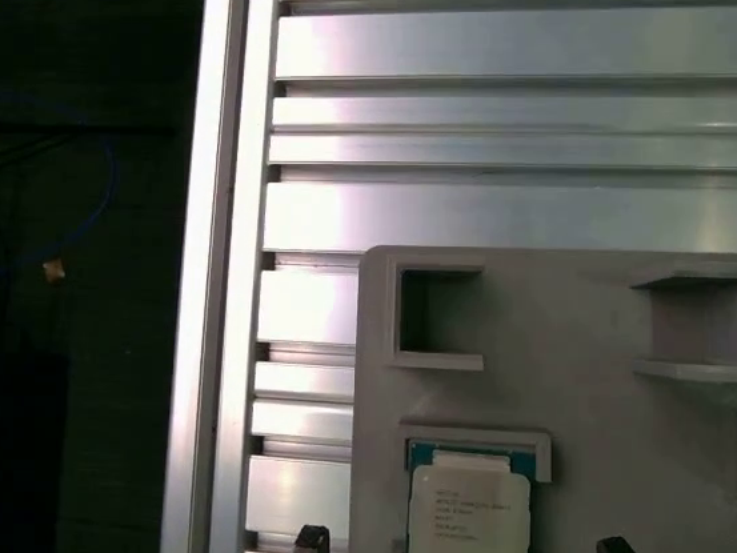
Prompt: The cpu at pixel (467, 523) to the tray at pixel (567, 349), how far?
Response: Approx. 76 millimeters

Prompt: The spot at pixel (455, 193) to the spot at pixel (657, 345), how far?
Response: Approx. 100 millimeters

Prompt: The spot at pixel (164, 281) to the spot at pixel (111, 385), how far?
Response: Approx. 242 millimeters

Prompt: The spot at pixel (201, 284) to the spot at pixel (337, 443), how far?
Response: Approx. 90 millimeters

